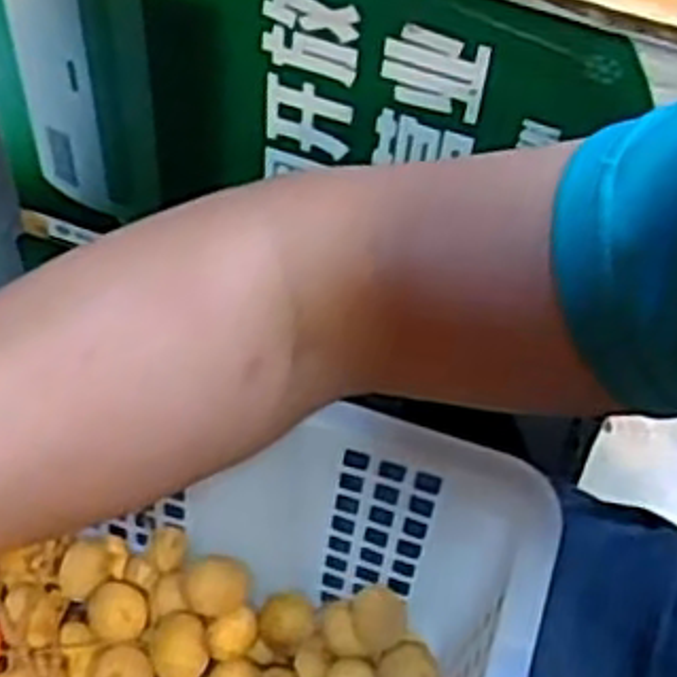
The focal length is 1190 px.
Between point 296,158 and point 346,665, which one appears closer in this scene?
point 346,665

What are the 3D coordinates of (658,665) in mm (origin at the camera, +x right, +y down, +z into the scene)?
(153, 155, 586)

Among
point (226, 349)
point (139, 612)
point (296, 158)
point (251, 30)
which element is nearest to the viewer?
point (226, 349)

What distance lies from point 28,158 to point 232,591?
1.190 ft

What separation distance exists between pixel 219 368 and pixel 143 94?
310 mm

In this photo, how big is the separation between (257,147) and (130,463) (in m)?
0.298

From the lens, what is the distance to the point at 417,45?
545 mm

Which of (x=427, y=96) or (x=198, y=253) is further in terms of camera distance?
(x=427, y=96)

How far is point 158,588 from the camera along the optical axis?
534 mm

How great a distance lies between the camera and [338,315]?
15.32 inches

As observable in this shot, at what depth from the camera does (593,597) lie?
61.3cm

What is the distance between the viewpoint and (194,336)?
382 mm

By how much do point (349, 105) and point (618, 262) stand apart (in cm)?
28.9

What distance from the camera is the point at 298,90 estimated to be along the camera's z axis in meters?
0.602

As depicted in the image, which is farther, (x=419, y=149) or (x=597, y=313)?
(x=419, y=149)

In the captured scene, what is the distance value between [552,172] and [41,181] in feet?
1.565

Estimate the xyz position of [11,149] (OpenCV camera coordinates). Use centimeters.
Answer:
(-21.0, -12.2, 75.6)

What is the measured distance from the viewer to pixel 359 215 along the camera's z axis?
392 mm

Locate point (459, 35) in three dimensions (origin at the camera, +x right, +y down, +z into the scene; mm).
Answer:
(55, -137, 529)

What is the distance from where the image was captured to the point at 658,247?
0.324 meters

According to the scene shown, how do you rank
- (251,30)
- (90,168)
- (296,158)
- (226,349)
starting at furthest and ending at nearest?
(90,168), (296,158), (251,30), (226,349)

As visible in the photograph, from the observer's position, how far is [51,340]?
37.7 centimetres
